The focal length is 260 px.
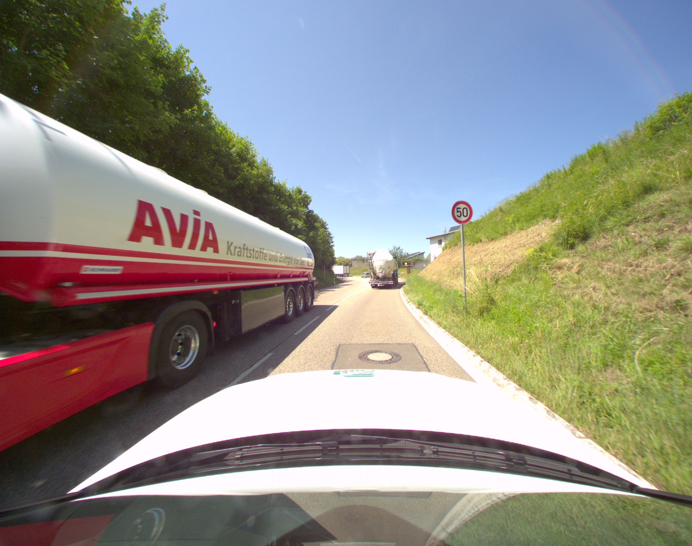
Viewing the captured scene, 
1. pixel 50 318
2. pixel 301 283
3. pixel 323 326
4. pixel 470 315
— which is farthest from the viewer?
pixel 301 283

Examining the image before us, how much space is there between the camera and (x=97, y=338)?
259 centimetres

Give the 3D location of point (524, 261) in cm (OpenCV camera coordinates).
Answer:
(472, -27, 704)

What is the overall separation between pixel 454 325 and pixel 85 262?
600 centimetres

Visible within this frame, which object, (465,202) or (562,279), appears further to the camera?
(465,202)

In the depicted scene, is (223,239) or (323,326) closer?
(223,239)

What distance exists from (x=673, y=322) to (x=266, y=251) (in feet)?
22.7

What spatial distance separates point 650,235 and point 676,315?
2.72 m

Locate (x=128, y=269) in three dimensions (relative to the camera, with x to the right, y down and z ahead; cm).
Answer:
(-259, -3, 302)

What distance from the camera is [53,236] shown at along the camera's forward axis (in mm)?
2660

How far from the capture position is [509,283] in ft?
22.4

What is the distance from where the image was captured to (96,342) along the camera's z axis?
2.44 meters

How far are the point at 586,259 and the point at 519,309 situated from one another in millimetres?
1741

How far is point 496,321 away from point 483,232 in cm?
1428

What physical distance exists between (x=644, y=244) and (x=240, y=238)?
7.39 m

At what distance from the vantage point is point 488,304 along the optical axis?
5.98 metres

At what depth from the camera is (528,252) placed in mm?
6805

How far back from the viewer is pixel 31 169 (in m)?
2.72

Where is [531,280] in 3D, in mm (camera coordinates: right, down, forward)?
(4471, 214, 6424)

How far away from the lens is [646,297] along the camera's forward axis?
340cm

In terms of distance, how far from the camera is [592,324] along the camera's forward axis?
343cm

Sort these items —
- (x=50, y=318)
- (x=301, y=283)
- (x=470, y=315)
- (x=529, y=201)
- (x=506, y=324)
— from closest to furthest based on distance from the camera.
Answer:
(x=50, y=318), (x=506, y=324), (x=470, y=315), (x=301, y=283), (x=529, y=201)

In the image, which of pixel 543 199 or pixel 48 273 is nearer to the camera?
pixel 48 273
